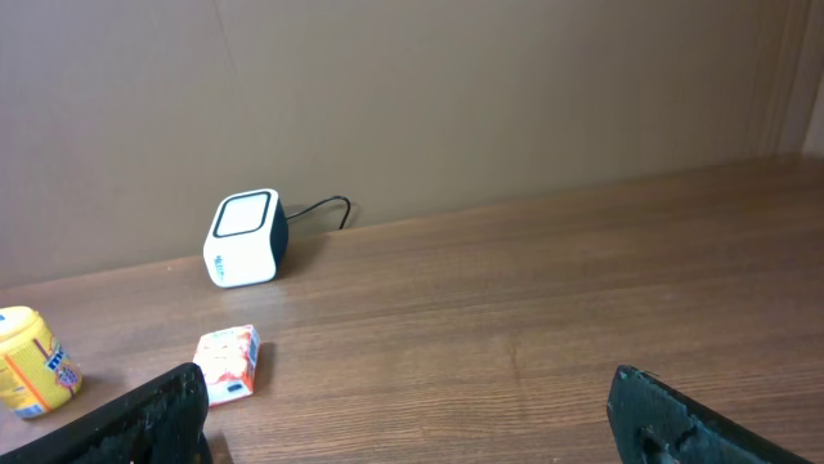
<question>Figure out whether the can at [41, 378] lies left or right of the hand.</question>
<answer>Left</answer>
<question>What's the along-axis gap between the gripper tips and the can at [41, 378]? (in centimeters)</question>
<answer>21.3 cm</answer>
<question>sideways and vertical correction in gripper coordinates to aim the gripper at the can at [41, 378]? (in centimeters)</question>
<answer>Left 33.5 cm, down 20.7 cm</answer>
